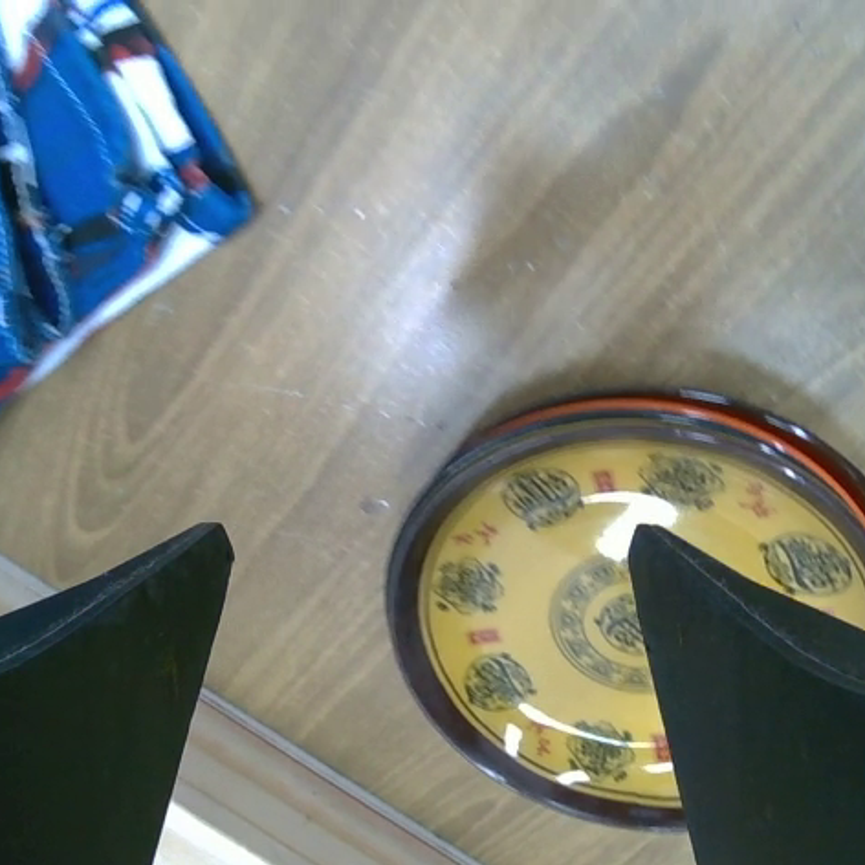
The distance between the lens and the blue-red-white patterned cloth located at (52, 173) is 0.224 m.
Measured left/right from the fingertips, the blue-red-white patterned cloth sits 0.121 m to the left.
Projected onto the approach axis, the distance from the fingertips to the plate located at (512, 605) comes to 0.031 m.
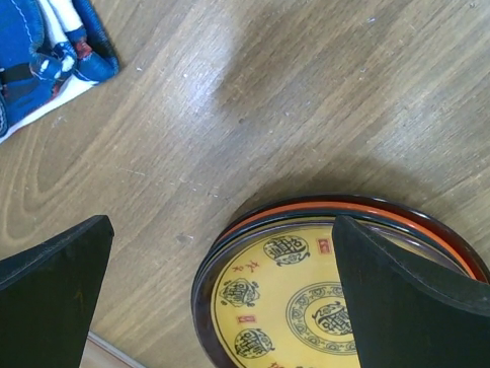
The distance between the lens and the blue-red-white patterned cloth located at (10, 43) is 0.200 m.
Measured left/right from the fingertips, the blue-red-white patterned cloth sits 0.109 m to the left.
